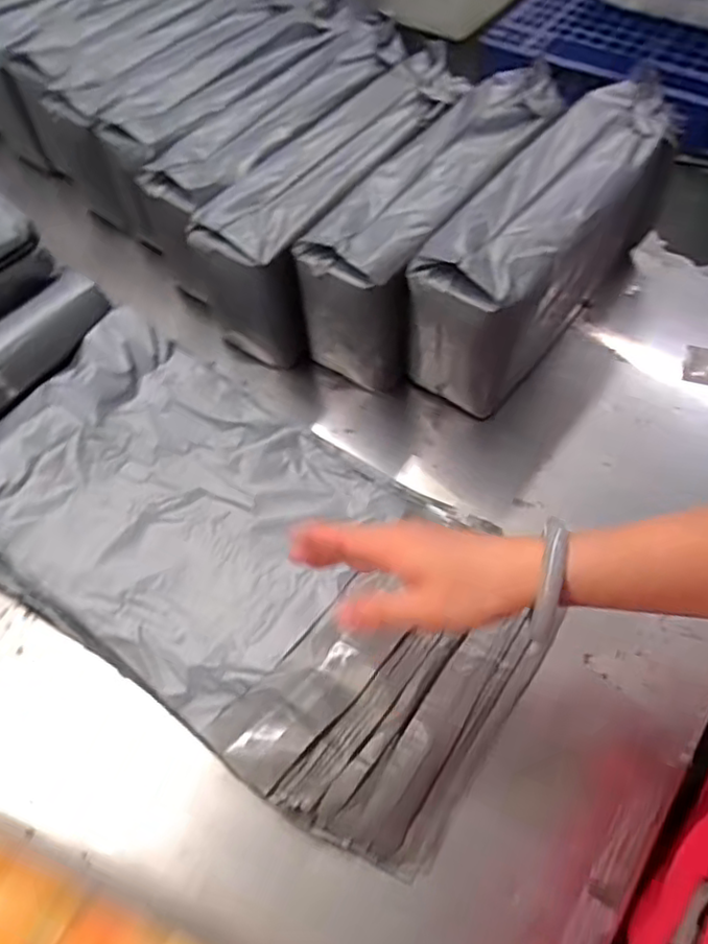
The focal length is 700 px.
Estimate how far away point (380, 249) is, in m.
0.60
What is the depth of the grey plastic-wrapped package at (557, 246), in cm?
62.5
